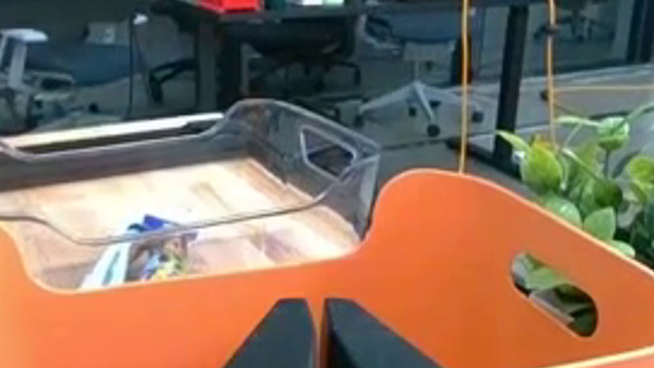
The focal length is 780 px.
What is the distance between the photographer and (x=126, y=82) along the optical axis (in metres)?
3.296

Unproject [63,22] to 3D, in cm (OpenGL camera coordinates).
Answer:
(-40.1, 24.5, -115.2)

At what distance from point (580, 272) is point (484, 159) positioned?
327.6 cm

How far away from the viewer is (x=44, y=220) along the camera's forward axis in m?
0.635

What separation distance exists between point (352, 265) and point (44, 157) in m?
0.455

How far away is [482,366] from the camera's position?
0.389 metres

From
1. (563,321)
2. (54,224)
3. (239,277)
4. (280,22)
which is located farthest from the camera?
(280,22)

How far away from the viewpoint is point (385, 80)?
12.340ft

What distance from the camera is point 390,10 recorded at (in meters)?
2.954

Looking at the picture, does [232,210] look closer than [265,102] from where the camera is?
Yes

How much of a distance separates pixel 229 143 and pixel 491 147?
9.428ft

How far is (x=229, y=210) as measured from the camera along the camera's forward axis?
0.689m

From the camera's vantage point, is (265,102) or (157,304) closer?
(157,304)

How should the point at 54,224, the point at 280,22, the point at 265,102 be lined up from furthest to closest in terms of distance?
the point at 280,22
the point at 265,102
the point at 54,224

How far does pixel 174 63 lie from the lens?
3.387 meters

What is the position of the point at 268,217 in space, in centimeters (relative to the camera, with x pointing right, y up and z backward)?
(-5.1, -2.9, -66.0)

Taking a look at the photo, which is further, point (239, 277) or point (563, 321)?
point (239, 277)

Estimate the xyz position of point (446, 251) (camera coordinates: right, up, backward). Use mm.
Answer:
(60, -35, -410)

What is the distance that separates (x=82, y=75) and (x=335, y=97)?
116.6cm

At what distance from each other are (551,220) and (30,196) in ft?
1.739

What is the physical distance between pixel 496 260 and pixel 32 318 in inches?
8.83

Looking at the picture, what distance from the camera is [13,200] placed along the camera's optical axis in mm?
707

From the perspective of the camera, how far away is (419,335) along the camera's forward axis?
1.389 feet
